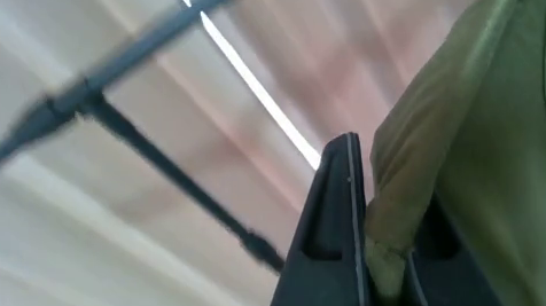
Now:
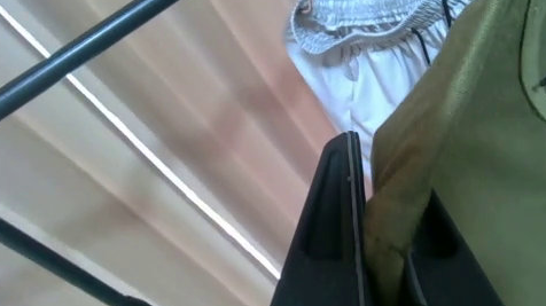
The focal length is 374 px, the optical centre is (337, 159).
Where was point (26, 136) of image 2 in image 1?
[158, 70]
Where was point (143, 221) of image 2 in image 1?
[250, 159]
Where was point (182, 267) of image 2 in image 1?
[280, 206]
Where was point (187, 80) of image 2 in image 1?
[304, 22]
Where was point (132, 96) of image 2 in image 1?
[252, 36]
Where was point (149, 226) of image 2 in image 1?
[254, 164]
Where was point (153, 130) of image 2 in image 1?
[268, 71]
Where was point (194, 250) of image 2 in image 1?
[292, 191]
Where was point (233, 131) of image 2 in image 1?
[342, 77]
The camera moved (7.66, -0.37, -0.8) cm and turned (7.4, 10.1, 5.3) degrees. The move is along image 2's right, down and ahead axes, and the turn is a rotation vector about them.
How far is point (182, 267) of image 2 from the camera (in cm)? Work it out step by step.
Match in image 1: (280, 206)
Lens distortion: small
Without the rotation = (280, 206) rotated by (-7.4, -10.1, -5.3) degrees = (215, 268)
Parallax in x = 215 - 182 = 33 px
Pixels from centre = 215 - 337 = -122 px
Depth = (focal length * move right - pixels from centre * move ahead) / parallax = (374 * 7.66 - (-122) * (-0.8)) / 33 = (2864.84 - 97.6) / 33 = 2767.24 / 33 = 83.9 cm
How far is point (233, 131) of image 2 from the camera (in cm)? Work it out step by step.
Match in image 1: (342, 77)
Lens distortion: small
Without the rotation = (342, 77) rotated by (-7.4, -10.1, -5.3) degrees = (271, 129)
Parallax in x = 271 - 233 = 38 px
Pixels from centre = 271 - 337 = -66 px
Depth = (focal length * move right - pixels from centre * move ahead) / parallax = (374 * 7.66 - (-66) * (-0.8)) / 38 = (2864.84 - 52.8) / 38 = 2812.04 / 38 = 74.0 cm
